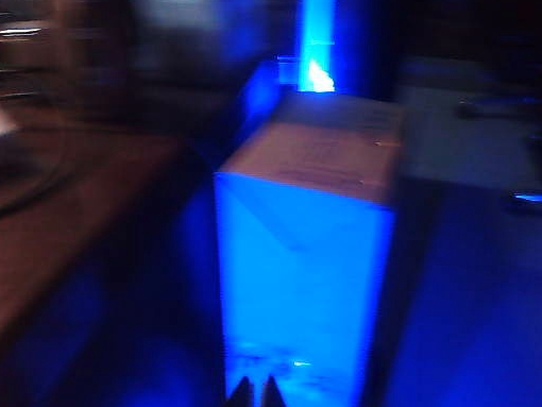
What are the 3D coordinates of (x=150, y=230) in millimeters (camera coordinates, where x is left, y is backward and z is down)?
(90, -370, 20)

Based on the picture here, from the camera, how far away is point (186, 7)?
50.6cm

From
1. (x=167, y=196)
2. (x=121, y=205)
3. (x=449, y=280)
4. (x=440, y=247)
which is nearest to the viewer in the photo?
(x=121, y=205)

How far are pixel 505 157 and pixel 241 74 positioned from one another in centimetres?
167.4

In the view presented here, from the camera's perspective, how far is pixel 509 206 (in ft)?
5.303

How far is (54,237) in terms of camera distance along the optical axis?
1.066ft

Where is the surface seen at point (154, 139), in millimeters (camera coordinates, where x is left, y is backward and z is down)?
(103, -438, -57)

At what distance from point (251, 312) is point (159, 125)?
0.196 metres

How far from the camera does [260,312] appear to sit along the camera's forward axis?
0.387 meters

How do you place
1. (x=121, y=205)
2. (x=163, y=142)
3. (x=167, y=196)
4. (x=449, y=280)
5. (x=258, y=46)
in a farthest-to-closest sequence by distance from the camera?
(x=449, y=280) > (x=258, y=46) > (x=163, y=142) > (x=167, y=196) > (x=121, y=205)

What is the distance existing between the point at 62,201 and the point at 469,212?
1.485 m

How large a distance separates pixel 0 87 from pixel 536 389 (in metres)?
1.122

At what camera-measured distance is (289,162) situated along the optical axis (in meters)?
0.345

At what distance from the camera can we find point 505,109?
2.312 meters

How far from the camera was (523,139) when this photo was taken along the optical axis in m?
2.039

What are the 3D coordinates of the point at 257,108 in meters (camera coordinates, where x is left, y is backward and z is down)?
(0.016, -0.569, -0.111)

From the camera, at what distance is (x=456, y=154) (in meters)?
1.936

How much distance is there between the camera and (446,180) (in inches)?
69.58

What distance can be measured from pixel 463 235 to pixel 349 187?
51.28 inches

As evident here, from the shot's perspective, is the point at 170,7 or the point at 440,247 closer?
the point at 170,7

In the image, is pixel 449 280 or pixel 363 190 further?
pixel 449 280

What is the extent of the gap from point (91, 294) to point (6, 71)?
1.269 ft
